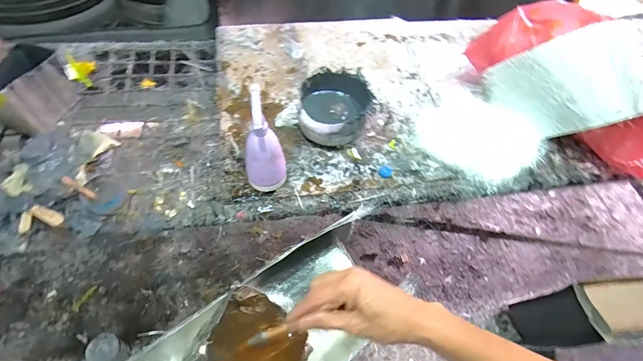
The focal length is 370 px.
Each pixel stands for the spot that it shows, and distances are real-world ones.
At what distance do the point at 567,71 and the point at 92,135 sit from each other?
1.10 meters

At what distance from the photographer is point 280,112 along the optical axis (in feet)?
3.10

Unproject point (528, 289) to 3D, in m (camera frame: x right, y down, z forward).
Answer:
(0.824, 0.433, 1.469)

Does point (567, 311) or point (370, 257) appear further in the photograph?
point (370, 257)

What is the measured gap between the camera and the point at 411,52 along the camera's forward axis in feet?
3.50

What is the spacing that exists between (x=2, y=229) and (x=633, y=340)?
1485 mm

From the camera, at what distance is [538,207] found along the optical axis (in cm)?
166.0

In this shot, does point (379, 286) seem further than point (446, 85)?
No

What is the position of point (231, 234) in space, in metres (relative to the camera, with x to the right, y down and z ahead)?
(-0.372, 0.221, 1.518)

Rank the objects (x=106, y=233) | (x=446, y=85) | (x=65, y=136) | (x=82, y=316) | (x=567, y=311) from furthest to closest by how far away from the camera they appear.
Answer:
(x=82, y=316), (x=567, y=311), (x=446, y=85), (x=65, y=136), (x=106, y=233)

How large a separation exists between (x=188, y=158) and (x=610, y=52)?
95.4 cm

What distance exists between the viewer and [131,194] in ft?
2.57

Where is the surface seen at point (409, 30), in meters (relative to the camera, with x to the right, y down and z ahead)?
(0.265, -0.451, 1.108)

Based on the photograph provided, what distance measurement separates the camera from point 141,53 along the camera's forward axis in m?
1.03

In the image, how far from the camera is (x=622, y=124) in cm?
77.8

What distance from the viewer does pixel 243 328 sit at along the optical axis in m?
0.47

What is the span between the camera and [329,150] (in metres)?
0.89

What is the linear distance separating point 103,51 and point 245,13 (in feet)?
2.12

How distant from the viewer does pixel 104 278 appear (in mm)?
1393

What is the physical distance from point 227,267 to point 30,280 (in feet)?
2.36

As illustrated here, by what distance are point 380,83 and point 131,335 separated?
1.19 metres

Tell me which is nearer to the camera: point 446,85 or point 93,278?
point 446,85

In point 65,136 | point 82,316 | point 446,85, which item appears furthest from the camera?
point 82,316
